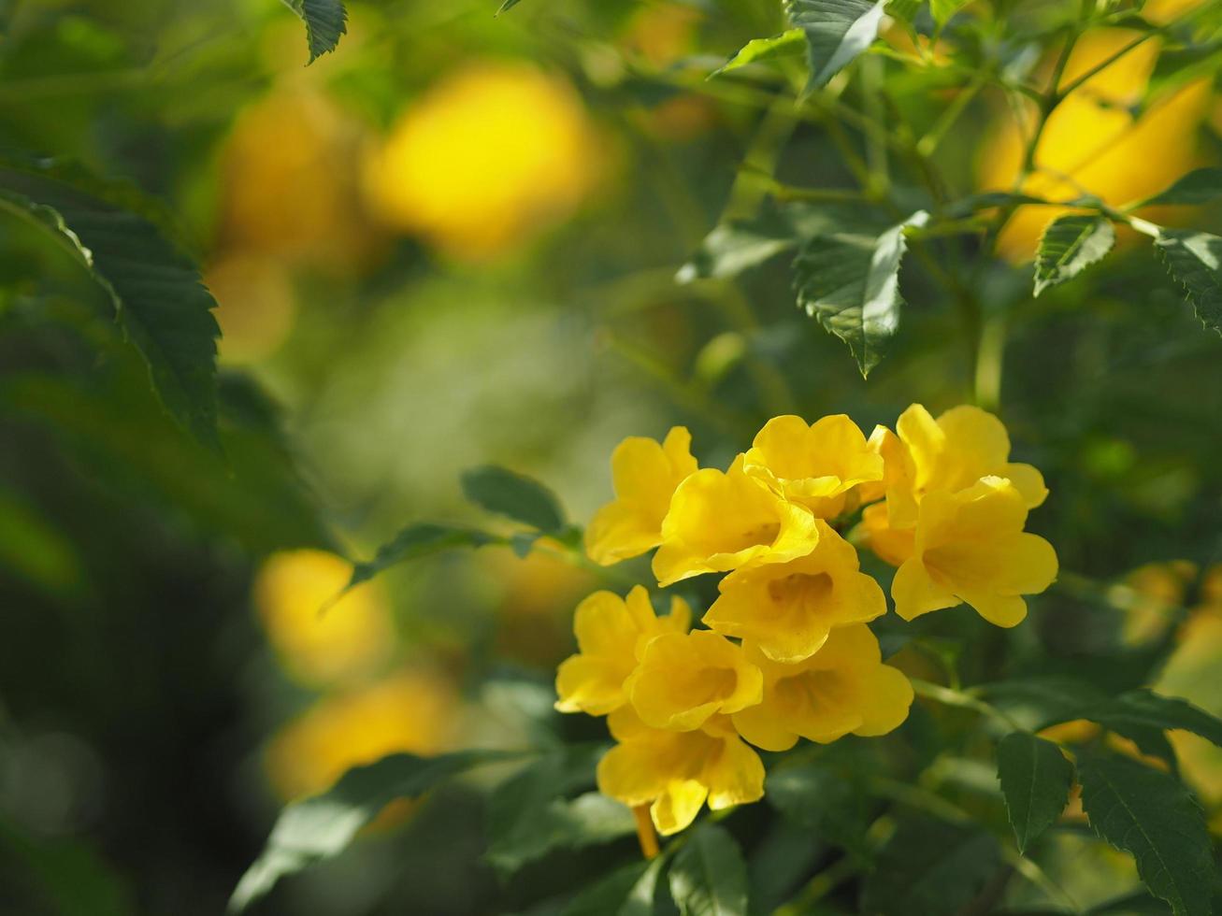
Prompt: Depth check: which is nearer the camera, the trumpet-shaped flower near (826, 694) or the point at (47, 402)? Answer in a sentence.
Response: I'd say the trumpet-shaped flower near (826, 694).

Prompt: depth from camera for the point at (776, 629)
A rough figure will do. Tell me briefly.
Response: 41cm.

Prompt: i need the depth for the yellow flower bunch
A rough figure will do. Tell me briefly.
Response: Estimated at 43cm.

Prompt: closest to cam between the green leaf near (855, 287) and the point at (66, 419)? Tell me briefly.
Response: Should be the green leaf near (855, 287).

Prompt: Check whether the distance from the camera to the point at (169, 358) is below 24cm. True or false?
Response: false

